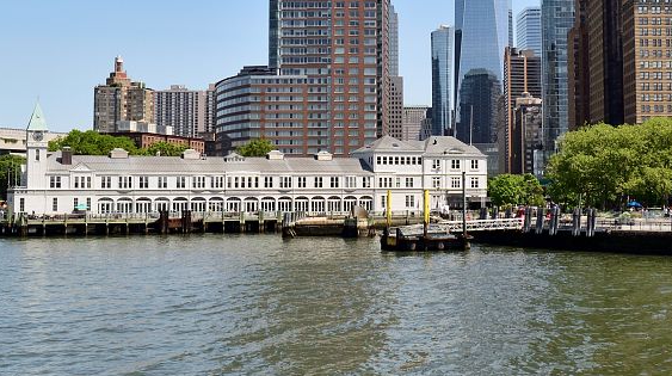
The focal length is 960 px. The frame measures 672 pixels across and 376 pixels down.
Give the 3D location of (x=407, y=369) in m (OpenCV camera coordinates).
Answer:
(3.04, 7.49, 40.37)

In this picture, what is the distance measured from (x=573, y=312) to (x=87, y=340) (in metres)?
25.8

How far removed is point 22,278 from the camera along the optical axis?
267ft

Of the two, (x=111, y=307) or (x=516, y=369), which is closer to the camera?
(x=516, y=369)

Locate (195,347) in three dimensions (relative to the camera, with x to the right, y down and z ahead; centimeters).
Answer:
(-636, 734, 4651)

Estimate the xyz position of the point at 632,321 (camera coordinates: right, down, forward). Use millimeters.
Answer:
(15588, 7103, 49609)

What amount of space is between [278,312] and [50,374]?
1705 centimetres

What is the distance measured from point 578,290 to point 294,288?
64.6 feet

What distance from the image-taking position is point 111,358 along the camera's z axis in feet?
147

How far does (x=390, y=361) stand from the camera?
42.2 m

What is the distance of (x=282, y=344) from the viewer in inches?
1846

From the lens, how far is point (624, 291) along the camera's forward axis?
6215 centimetres

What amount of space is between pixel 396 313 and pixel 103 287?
87.2ft

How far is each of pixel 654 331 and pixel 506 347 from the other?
326 inches

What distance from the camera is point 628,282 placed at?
67.8 m

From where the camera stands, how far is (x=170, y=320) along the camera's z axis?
180 feet

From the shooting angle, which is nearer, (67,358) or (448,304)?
(67,358)

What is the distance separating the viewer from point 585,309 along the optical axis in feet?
180

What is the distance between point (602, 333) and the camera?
153 feet

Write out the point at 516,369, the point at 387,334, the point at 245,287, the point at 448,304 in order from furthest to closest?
the point at 245,287 → the point at 448,304 → the point at 387,334 → the point at 516,369

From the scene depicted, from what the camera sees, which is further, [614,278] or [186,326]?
[614,278]

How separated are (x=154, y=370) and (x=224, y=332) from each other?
898 centimetres

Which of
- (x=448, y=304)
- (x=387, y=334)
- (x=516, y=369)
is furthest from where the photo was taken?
(x=448, y=304)
